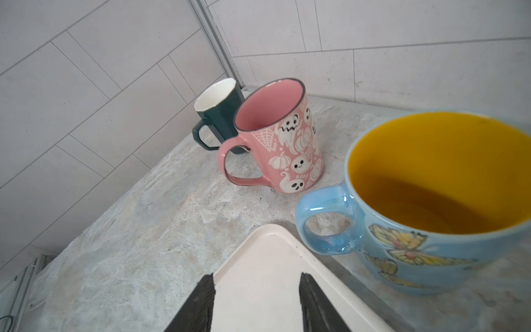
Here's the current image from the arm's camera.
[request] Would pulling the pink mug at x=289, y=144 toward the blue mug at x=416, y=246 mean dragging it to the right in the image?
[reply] yes
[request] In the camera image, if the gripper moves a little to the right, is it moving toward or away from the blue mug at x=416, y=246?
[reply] toward
